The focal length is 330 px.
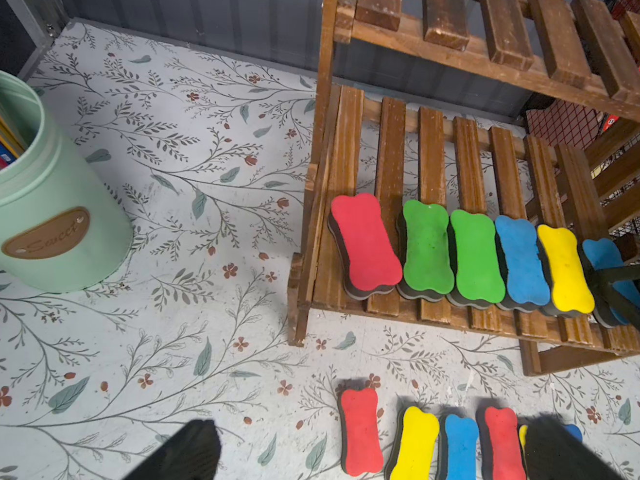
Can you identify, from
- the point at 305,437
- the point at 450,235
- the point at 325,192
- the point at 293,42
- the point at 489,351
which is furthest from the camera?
the point at 293,42

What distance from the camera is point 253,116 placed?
49.4 cm

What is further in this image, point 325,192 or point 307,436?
point 307,436

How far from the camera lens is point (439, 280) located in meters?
0.22

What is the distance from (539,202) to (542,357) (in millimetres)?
182

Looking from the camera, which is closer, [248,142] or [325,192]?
[325,192]

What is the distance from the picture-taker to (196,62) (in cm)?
52.6

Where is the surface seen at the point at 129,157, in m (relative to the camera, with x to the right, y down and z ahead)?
(-0.227, -0.094, 0.441)

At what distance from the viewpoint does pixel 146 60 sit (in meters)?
0.52

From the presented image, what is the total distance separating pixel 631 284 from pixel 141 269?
0.46 meters

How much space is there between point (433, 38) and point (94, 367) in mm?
378

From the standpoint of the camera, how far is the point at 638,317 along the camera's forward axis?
0.658 feet

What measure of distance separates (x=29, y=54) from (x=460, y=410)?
0.75 meters

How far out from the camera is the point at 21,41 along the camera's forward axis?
540 millimetres

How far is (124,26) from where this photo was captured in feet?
1.88

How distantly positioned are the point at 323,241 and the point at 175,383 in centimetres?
20.7

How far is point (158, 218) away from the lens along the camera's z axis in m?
0.41

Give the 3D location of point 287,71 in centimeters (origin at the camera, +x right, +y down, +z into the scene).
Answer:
(-4.7, -25.2, 54.4)

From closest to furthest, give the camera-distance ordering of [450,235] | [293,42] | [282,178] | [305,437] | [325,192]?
[450,235], [325,192], [305,437], [282,178], [293,42]

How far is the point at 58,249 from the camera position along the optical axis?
30.5 centimetres

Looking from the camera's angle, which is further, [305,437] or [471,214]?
[305,437]

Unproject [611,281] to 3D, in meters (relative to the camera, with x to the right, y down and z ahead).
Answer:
(0.226, 0.030, 0.223)

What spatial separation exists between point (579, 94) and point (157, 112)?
0.48 m
